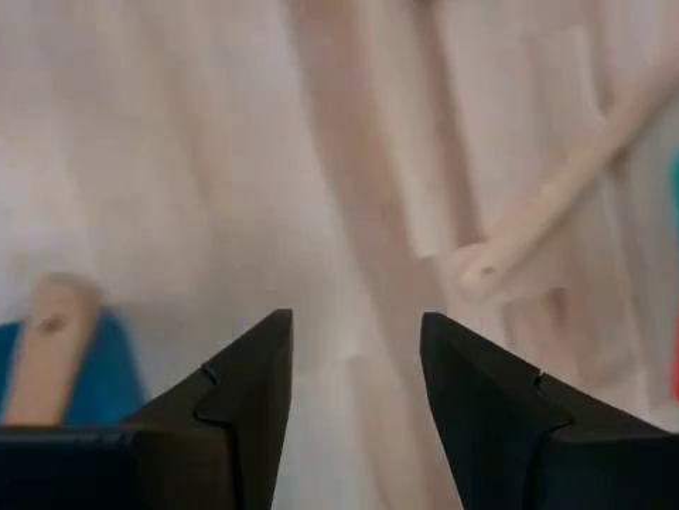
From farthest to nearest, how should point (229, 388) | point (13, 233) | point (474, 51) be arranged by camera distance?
point (474, 51) → point (13, 233) → point (229, 388)

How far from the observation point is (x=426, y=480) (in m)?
0.284

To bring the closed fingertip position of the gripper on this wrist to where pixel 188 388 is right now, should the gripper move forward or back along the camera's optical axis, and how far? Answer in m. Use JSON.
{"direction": "back", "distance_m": 0.039}

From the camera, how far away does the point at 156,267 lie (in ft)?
0.832

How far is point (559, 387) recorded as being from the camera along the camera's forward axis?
0.233ft

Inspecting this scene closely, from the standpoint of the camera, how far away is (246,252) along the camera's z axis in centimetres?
26.0

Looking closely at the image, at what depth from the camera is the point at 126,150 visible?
248 millimetres

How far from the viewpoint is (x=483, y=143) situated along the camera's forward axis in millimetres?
276

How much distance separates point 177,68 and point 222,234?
9.4 centimetres

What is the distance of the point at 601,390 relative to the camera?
0.975 ft

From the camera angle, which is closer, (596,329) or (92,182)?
(92,182)

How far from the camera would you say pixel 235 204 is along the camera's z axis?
0.258 m

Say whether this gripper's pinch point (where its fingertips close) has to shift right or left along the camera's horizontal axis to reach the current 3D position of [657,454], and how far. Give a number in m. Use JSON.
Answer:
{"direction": "right", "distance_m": 0.023}

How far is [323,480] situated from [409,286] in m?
0.128

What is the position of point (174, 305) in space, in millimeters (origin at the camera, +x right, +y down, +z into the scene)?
(-94, 28, 256)

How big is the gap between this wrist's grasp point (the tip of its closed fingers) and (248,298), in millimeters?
163

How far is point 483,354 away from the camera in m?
0.083

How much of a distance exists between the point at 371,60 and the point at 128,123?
141mm

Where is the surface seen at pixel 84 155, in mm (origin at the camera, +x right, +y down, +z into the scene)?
(-139, -54, 244)

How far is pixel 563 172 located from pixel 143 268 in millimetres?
256

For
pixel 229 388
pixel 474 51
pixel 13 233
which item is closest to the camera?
pixel 229 388

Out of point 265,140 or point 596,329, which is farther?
point 596,329

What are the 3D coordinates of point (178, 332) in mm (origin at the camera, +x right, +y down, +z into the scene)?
(-92, 44, 257)

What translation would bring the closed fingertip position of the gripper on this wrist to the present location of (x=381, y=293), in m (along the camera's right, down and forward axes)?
(0.018, 0.003, 0.163)

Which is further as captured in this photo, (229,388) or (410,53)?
(410,53)

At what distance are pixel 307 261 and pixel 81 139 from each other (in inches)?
5.53

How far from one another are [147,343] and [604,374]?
0.930 ft
